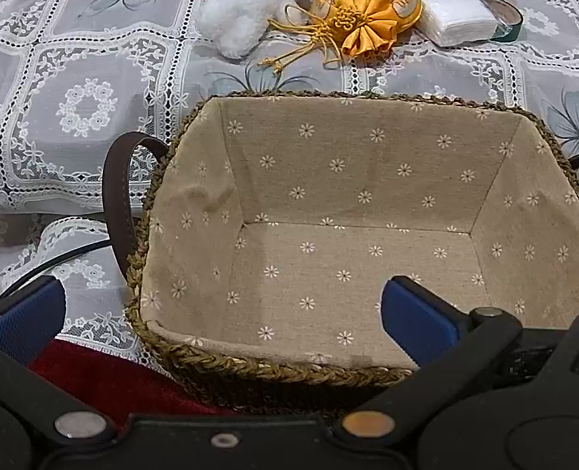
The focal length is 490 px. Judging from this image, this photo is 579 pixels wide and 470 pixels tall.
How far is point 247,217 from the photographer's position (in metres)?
0.34

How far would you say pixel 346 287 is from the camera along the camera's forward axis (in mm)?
309

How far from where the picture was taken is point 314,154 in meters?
0.31

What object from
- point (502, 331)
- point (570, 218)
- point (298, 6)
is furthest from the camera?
point (298, 6)

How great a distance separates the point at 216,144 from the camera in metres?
0.30

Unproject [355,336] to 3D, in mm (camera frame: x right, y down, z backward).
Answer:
(40, 61, -285)

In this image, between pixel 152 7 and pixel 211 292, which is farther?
pixel 152 7

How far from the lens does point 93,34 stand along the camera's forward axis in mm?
327

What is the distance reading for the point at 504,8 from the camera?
13.87 inches

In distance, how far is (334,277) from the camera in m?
0.31

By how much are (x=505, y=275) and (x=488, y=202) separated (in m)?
0.06

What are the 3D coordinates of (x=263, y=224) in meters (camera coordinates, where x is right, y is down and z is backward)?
(-0.018, -0.007, -0.341)

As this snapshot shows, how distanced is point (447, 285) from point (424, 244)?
0.04 meters

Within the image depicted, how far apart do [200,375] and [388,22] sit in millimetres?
244

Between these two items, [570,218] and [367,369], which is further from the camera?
[570,218]

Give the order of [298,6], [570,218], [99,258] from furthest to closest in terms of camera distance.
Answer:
[298,6]
[99,258]
[570,218]

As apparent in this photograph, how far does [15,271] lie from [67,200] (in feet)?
0.27

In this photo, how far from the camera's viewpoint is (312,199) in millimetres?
333

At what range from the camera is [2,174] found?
29.8 cm

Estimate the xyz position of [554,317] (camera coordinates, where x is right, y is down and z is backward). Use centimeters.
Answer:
(15.0, 5.0, -24.4)

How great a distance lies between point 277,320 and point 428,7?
9.56 inches

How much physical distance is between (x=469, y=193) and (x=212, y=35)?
208 mm

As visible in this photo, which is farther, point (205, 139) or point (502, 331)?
point (205, 139)
